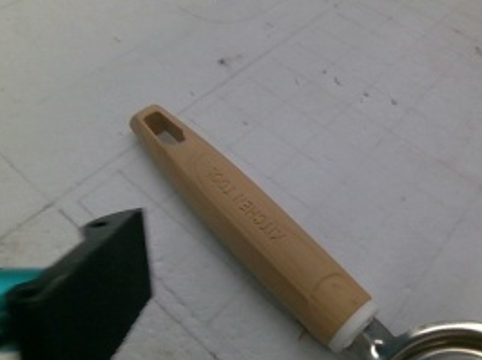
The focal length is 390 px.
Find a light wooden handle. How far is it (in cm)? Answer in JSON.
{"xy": [296, 268], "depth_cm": 12.4}
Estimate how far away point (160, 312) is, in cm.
13.1
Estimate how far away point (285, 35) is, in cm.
21.6
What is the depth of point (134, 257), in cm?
8.9
